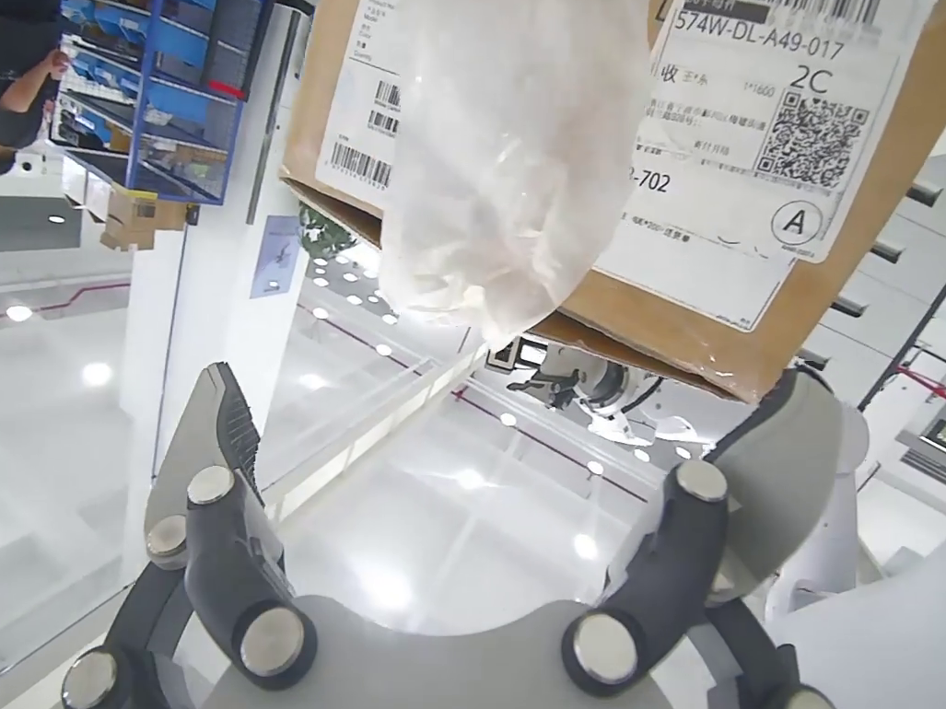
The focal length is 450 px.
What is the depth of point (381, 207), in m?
0.205
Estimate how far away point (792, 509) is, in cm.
7.0
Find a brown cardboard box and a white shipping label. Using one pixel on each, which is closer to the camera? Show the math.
Brown cardboard box: pixel (638, 327), depth: about 17.5 cm
White shipping label: pixel (798, 17), depth: about 13.3 cm
Compare the depths: 13.3 < 17.5
Closer: white shipping label
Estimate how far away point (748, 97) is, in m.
0.143
